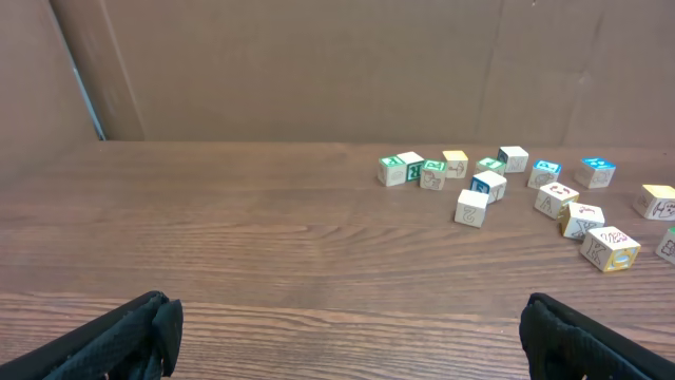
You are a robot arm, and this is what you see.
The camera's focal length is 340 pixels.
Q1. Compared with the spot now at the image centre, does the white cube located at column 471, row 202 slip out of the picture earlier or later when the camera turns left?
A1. Earlier.

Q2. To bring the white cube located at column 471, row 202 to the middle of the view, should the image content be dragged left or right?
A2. Left.

